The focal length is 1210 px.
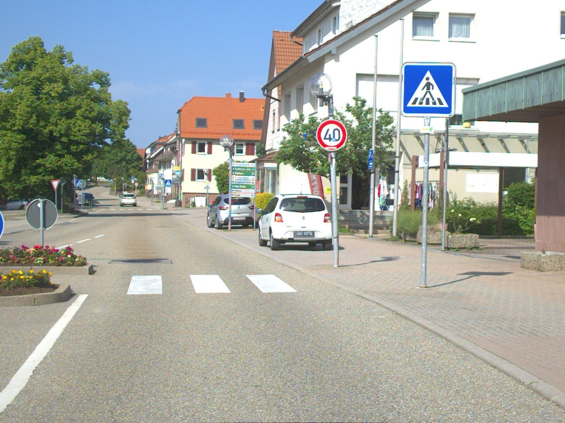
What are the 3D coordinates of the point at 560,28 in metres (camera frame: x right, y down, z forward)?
(11.04, -7.21, 47.80)

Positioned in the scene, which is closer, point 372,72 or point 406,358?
point 406,358

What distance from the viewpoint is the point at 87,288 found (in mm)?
18692

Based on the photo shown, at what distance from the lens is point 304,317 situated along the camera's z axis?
14667 mm

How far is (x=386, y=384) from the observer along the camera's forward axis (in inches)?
376

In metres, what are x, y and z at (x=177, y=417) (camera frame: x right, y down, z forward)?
(-0.71, 1.39, 8.18)

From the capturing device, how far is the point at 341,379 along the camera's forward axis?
9872mm

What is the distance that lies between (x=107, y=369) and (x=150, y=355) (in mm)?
885

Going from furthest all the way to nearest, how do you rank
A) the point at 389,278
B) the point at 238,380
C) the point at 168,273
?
1. the point at 168,273
2. the point at 389,278
3. the point at 238,380

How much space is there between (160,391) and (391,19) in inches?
1525

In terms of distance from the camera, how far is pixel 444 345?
11935 millimetres

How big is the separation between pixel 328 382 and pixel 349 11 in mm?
39795

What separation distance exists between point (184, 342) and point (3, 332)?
6.92 feet

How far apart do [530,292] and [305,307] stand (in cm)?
382

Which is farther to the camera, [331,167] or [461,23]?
[461,23]

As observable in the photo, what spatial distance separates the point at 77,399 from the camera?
8.75 meters

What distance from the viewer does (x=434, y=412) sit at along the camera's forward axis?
27.2 feet

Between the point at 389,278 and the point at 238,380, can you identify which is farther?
the point at 389,278

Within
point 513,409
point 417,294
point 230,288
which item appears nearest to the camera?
point 513,409

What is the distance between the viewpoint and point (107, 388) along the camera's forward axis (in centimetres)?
940

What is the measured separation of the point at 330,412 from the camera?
8391 mm

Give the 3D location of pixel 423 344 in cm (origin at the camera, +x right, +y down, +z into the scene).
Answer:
(139, 130, 1190)

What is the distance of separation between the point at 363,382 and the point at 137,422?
2286 millimetres
